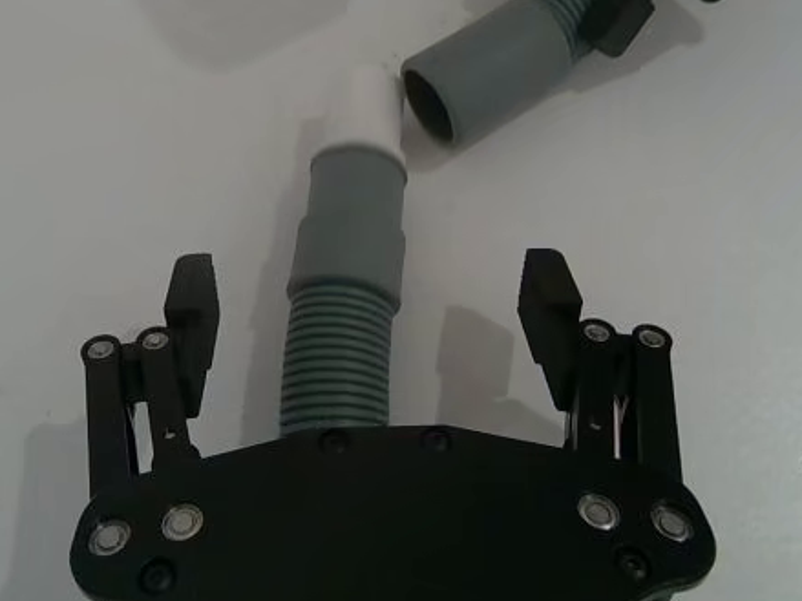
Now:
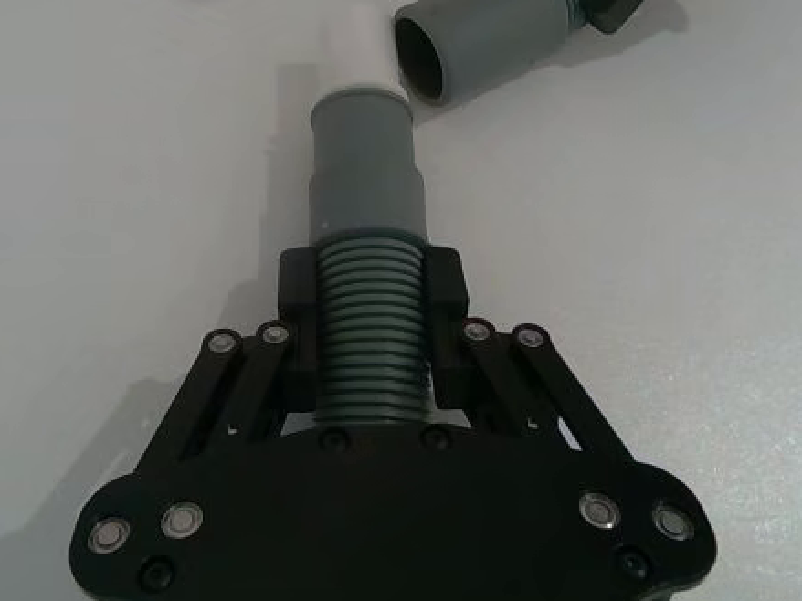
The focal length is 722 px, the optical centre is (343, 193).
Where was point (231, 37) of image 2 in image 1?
[257, 99]
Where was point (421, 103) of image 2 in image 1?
[436, 146]
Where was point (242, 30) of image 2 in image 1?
[266, 91]
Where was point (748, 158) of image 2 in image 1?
[773, 162]
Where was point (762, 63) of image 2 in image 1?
[785, 63]
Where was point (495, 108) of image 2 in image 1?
[508, 140]
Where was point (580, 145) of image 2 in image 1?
[594, 167]
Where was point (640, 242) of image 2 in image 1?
[660, 257]
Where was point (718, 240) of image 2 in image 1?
[744, 248]
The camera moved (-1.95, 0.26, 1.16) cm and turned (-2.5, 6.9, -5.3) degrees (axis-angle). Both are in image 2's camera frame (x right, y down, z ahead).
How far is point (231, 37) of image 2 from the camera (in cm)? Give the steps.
In image 1: (257, 99)
Lens distortion: small
Without the rotation = (257, 99) rotated by (2.5, -6.9, 5.3) degrees = (177, 53)
Shift in x = 177 - 231 = -54 px
Pixels from centre = 177 - 343 = -166 px
Depth = (focal length * move right - pixels from centre * move ahead) / shift = (722 * (-1.95) - (-166) * 1.16) / (-54) = (-1407.9 - (-192.56)) / (-54) = -1215.34 / (-54) = 22.5 cm
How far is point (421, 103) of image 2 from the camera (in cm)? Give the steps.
In image 1: (436, 146)
Lens distortion: small
Without the rotation = (436, 146) rotated by (2.5, -6.9, 5.3) degrees = (354, 120)
Shift in x = 354 - 421 = -67 px
Pixels from centre = 354 - 343 = 11 px
Depth = (focal length * move right - pixels from centre * move ahead) / shift = (722 * (-1.95) - 11 * 1.16) / (-67) = (-1407.9 - 12.76) / (-67) = -1420.66 / (-67) = 21.2 cm
